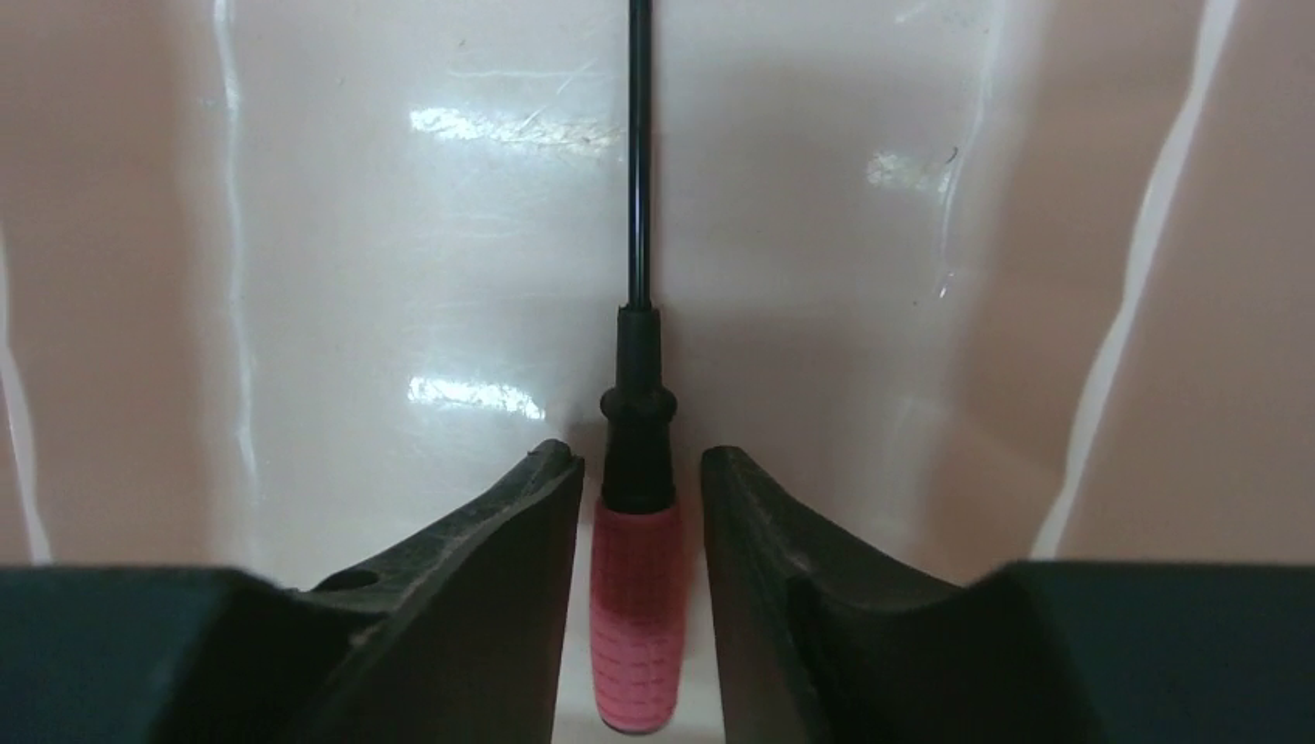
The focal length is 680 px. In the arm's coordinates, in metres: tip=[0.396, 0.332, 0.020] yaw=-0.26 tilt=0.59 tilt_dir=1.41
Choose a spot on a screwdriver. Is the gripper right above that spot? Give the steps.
Screwdriver: at (636, 605)
Where the gripper would land: (638, 453)
Gap right in the picture ≈ 0.001 m
Gap up in the picture ≈ -0.028 m
Picture right, in the arm's axes = (cos(yaw), sin(yaw)) = (cos(-0.26), sin(-0.26)) = (0.966, -0.257)
Picture up, in the arm's axes = (-sin(yaw), cos(yaw)) = (0.257, 0.966)
Move = gap right × picture right + gap up × picture up = 0.001 × (0.966, -0.257) + (-0.028) × (0.257, 0.966) = (-0.006, -0.027) m
New position = tip + move = (0.396, 0.332) + (-0.006, -0.027) = (0.390, 0.305) m
Distance to move = √((-0.006)² + (-0.027)²) = 0.028 m
Lined up (within 0.02 m)? 0.028 ≥ 0.02, so no
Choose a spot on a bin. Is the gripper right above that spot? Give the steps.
Bin: at (140, 279)
Where the gripper would land: (638, 453)
Gap right in the picture ≈ -0.111 m
Gap up in the picture ≈ 0.037 m
Picture right, in the arm's axes = (cos(yaw), sin(yaw)) = (cos(-0.26), sin(-0.26)) = (0.966, -0.257)
Picture up, in the arm's axes = (-sin(yaw), cos(yaw)) = (0.257, 0.966)
Move = gap right × picture right + gap up × picture up = -0.111 × (0.966, -0.257) + 0.037 × (0.257, 0.966) = (-0.098, 0.064) m
New position = tip + move = (0.396, 0.332) + (-0.098, 0.064) = (0.298, 0.396) m
Distance to move = √((-0.098)² + 0.064²) = 0.117 m
Lined up (within 0.02 m)? 0.117 ≥ 0.02, so no
